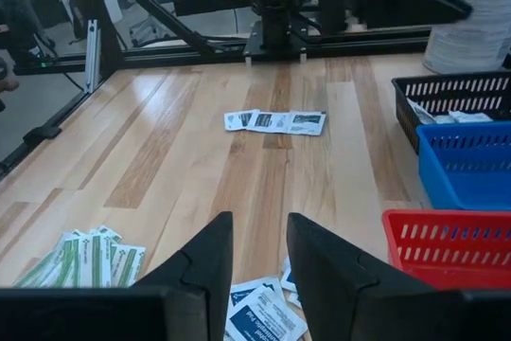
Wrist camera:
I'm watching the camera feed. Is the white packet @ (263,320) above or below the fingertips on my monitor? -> below
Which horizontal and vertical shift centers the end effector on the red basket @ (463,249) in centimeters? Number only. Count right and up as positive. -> [+16.8, -8.4]
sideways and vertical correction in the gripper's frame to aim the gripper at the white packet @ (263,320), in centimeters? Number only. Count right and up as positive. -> [+1.4, -13.5]
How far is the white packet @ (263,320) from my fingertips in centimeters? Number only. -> 16.0
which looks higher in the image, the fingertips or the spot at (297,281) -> the fingertips
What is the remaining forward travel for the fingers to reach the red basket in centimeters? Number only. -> 10.3
